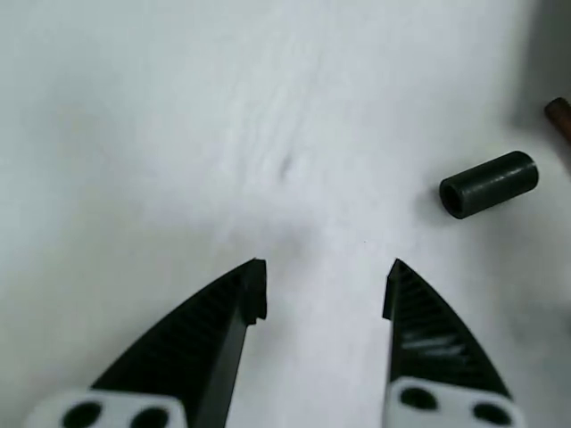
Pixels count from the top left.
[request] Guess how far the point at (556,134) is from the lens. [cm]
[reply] 18.9
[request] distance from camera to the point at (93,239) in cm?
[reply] 17.2
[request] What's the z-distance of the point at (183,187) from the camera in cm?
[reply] 18.0
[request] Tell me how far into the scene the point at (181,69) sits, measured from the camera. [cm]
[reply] 20.0
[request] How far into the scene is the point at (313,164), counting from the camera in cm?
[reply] 18.4
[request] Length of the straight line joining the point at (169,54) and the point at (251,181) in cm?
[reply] 8.1
